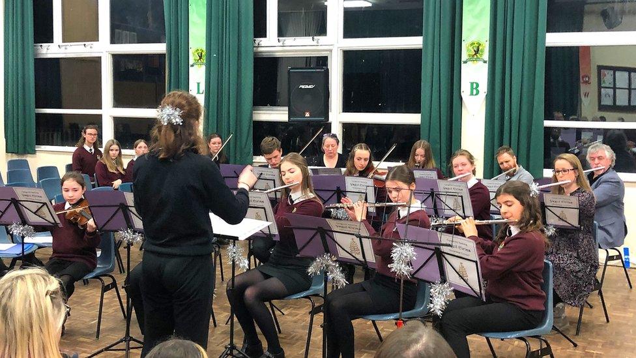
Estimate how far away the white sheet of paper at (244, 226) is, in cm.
318.2
